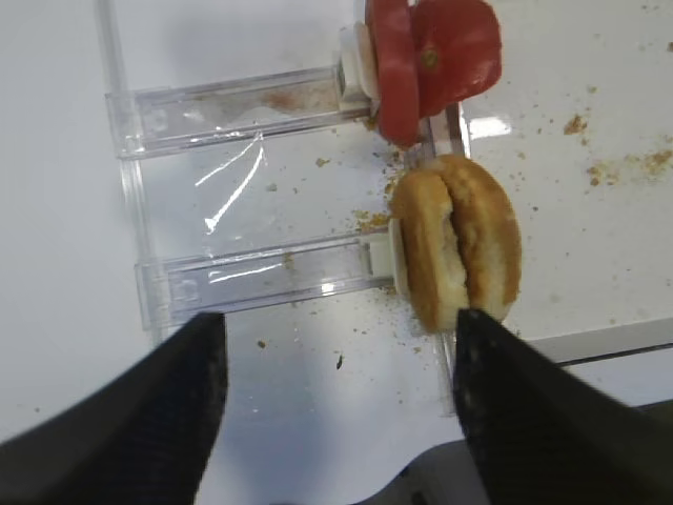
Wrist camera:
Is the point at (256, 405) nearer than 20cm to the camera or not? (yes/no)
no
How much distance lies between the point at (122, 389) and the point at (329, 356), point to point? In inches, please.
9.3
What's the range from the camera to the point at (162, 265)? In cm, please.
30.9
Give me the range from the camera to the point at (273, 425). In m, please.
0.309
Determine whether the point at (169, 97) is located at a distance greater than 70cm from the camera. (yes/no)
no
